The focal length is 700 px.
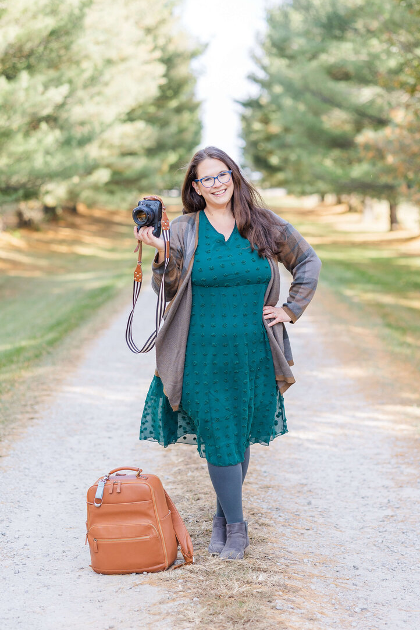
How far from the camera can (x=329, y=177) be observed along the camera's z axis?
63.2ft

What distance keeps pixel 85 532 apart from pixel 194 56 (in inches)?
1092

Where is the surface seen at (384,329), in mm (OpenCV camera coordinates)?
(2504, 209, 9962)

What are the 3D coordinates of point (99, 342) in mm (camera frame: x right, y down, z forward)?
(-1441, 355, 9058)

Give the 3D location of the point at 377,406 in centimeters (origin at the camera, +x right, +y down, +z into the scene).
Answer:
(156, 85, 644)

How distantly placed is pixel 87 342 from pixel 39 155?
18.7ft

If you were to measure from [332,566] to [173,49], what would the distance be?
86.3ft

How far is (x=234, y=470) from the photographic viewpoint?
334 centimetres

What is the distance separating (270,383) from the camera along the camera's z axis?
342 centimetres

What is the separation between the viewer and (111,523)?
129 inches

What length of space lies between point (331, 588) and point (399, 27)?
1278 centimetres

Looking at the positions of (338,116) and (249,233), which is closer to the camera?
(249,233)

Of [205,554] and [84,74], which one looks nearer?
[205,554]

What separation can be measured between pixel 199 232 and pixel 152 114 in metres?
24.8

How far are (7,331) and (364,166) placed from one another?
1083 cm

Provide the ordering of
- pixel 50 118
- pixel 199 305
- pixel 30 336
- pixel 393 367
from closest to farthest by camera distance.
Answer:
pixel 199 305
pixel 393 367
pixel 30 336
pixel 50 118

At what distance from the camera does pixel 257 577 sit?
3260mm

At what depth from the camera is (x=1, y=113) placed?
12123mm

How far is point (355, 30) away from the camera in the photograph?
1815 centimetres

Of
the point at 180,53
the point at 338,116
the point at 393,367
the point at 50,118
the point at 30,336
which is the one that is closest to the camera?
the point at 393,367

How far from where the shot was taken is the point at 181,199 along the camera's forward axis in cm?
352

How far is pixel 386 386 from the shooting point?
279 inches

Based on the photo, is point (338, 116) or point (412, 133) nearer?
point (412, 133)
